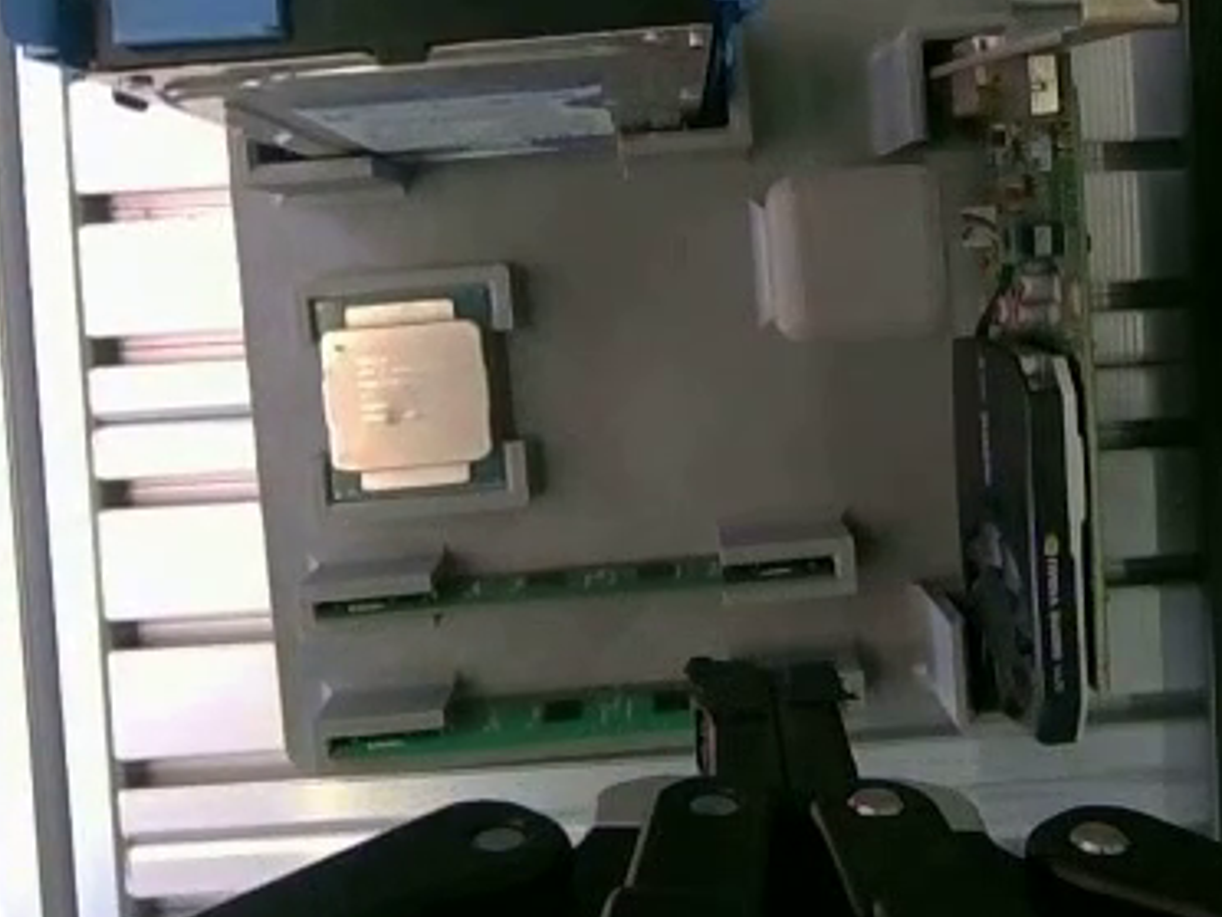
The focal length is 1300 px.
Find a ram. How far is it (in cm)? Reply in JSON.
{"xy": [579, 583], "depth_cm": 34.2}
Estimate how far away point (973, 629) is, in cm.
33.3
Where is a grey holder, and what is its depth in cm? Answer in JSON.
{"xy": [652, 402], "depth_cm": 35.7}
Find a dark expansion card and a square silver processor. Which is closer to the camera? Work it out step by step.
Dark expansion card: pixel (1029, 520), depth: about 28.8 cm
Square silver processor: pixel (408, 396), depth: about 34.1 cm
Compare the depths: 28.8 < 34.1
Answer: dark expansion card
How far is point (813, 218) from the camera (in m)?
0.220
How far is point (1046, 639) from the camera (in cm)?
29.0
